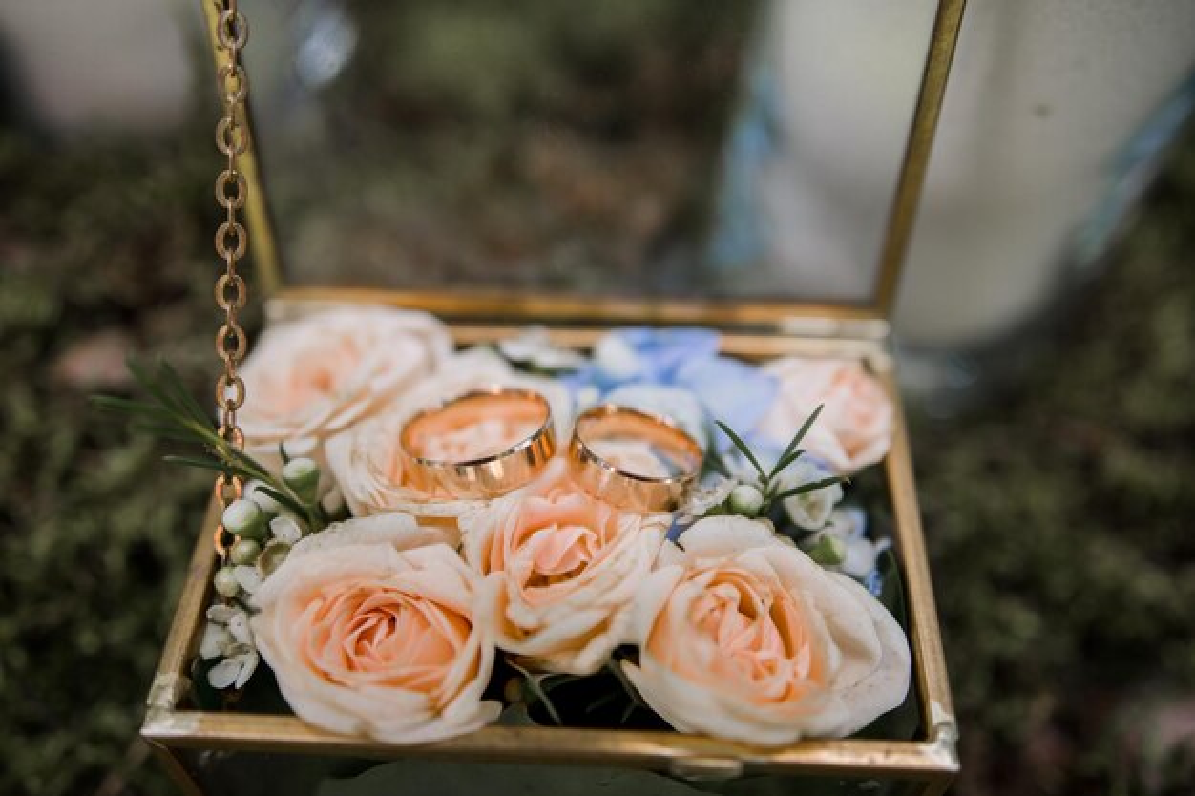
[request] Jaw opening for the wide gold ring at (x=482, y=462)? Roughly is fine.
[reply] 21 mm
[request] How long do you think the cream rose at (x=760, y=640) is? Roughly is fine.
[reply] 35 mm
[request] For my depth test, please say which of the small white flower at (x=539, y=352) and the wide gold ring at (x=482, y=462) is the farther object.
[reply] the small white flower
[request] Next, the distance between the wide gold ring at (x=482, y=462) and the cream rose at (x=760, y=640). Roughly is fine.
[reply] 45 mm
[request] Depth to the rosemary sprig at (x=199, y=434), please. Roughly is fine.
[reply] 213 mm
